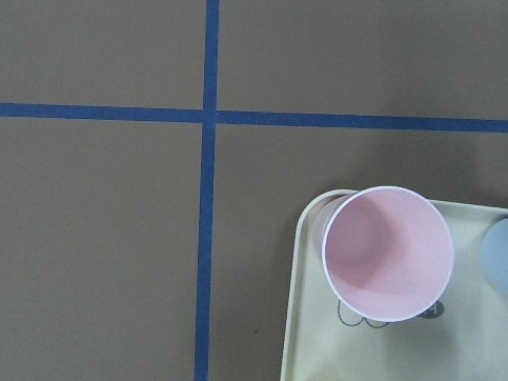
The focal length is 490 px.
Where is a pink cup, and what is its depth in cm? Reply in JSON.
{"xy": [387, 252], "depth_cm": 35.1}
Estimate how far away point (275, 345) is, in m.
0.354
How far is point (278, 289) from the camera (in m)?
0.357
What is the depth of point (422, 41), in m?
0.377
